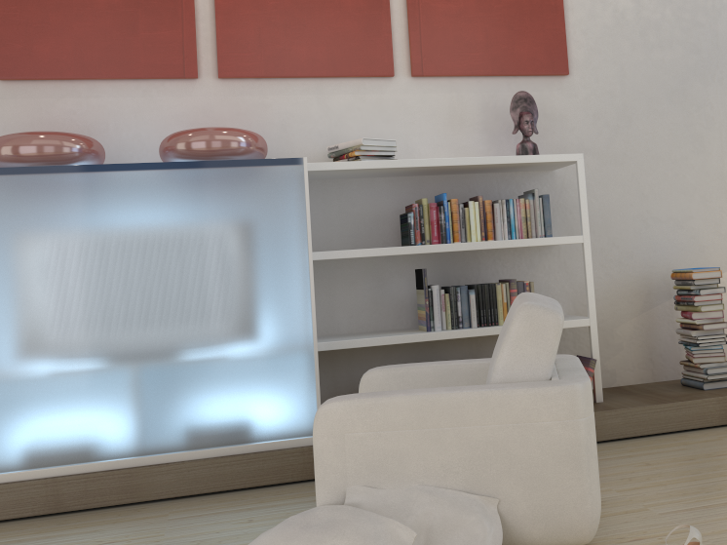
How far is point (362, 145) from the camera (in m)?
4.792
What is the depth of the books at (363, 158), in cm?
480.9
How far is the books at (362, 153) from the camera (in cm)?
480.8
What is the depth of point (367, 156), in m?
4.777
